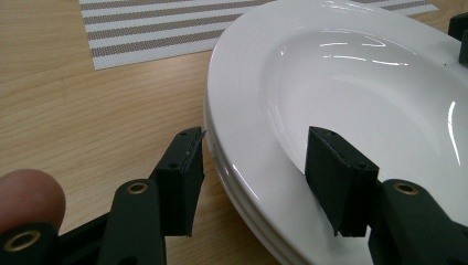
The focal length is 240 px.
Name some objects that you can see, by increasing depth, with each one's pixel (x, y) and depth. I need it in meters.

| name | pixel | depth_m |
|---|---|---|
| white ceramic plate | [394, 85] | 0.180 |
| striped placemat | [119, 32] | 0.205 |

